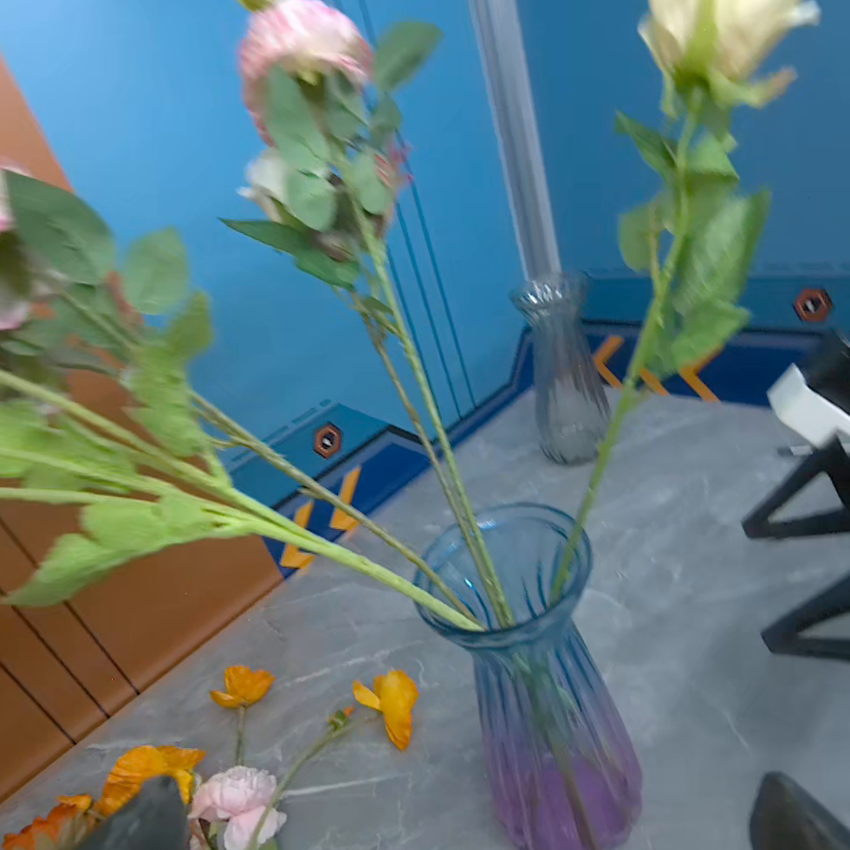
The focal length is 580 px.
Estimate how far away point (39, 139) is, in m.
0.521
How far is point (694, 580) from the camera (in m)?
0.567
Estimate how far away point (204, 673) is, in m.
0.652
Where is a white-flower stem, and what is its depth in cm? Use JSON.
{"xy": [678, 245], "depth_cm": 23.9}
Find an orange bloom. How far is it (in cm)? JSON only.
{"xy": [395, 693], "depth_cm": 51.6}
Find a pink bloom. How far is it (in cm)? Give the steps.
Pixel: (302, 36)
Edges: (244, 88), (352, 22)
Size in the image = √((352 − 244)² + (88 − 22)²) = 127 px
Physical size ≈ 6.9 cm
Depth = focal length × physical size / size in the image = 580 × 6.9 / 127 = 31.5 cm
